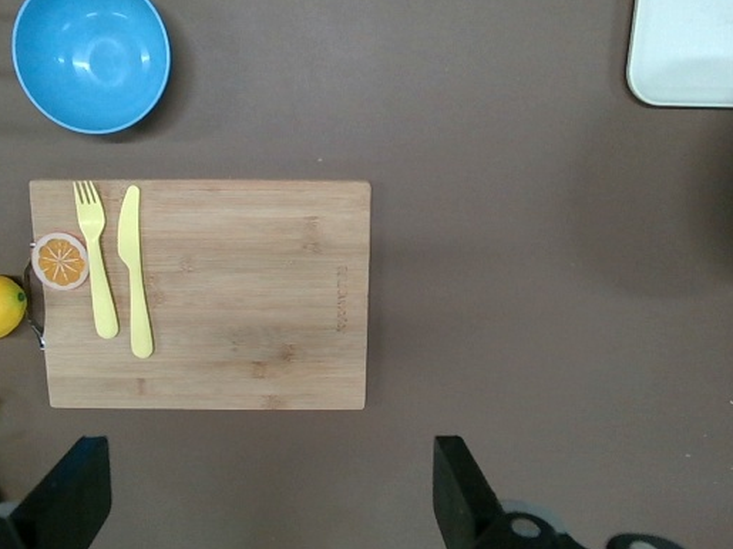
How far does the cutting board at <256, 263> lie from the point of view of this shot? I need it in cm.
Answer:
54
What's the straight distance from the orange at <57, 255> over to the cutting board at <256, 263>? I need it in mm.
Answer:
195
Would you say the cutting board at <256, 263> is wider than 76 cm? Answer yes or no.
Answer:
no
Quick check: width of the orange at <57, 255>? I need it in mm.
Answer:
56
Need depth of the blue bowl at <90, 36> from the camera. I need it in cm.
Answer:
50
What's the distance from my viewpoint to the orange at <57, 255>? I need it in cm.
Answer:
54
